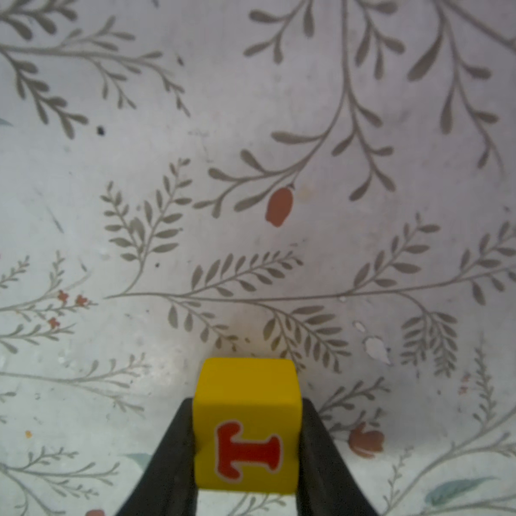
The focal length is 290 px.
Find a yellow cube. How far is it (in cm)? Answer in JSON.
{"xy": [248, 398], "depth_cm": 7.8}
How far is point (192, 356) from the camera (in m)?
0.099
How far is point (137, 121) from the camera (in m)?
0.087
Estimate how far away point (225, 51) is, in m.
0.082
